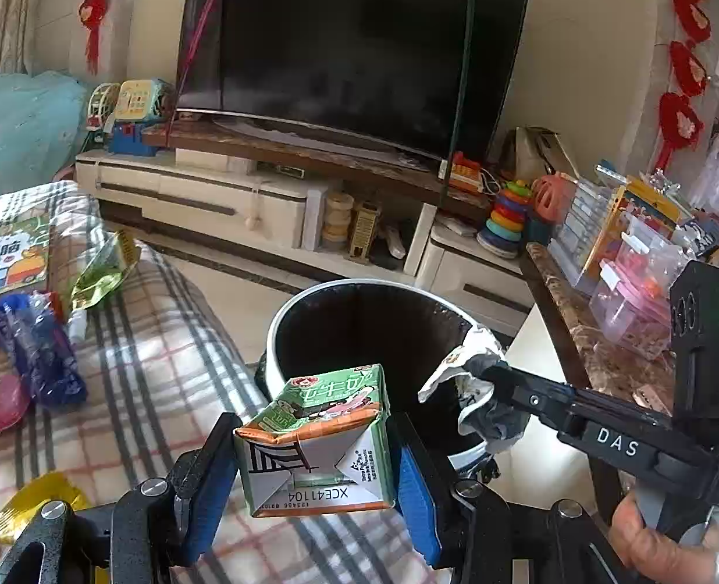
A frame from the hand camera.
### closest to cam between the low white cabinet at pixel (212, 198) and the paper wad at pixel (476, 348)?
Of the low white cabinet at pixel (212, 198) and the paper wad at pixel (476, 348), the camera is closer to the paper wad.

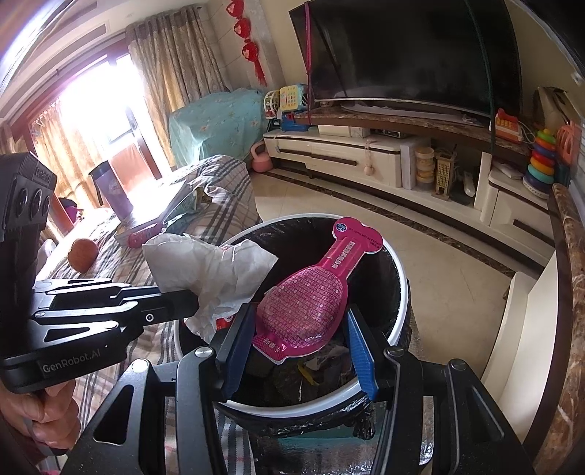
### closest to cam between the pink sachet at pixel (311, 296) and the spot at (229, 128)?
Of the pink sachet at pixel (311, 296) and the spot at (229, 128), the camera is closer to the pink sachet at pixel (311, 296).

